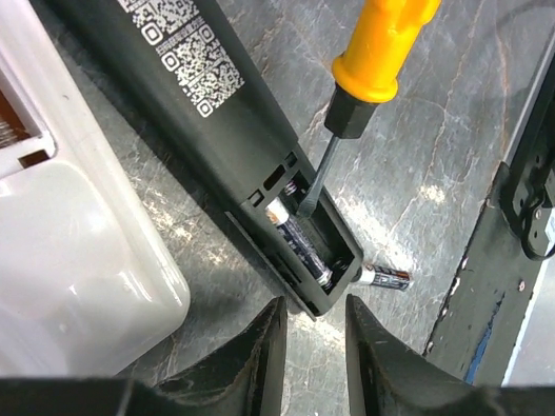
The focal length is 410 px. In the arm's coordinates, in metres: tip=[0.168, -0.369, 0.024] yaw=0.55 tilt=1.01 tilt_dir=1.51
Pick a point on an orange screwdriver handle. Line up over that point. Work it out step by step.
Orange screwdriver handle: pixel (388, 28)
Where the gripper would land: (302, 304)
Gap right in the image ≈ -0.018 m (as if seen from straight overhead; perspective puts the point's pixel right of the landing spot)
Gap up in the image ≈ 0.076 m
Image right, in the arm's axes = (cos(yaw), sin(yaw)) = (cos(0.55), sin(0.55)) = (0.853, 0.523)
Image up, in the arm's axes = (-sin(yaw), cos(yaw)) = (-0.523, 0.853)
Move = gap right × image right + gap up × image up = -0.018 × (0.853, 0.523) + 0.076 × (-0.523, 0.853) = (-0.055, 0.055) m
Target = tip + move = (0.168, -0.369) + (-0.055, 0.055) = (0.113, -0.314) m
Distance to move = √((-0.055)² + 0.055²) = 0.078 m
Already lined up (within 0.02 m)? 0.078 ≥ 0.02, so no
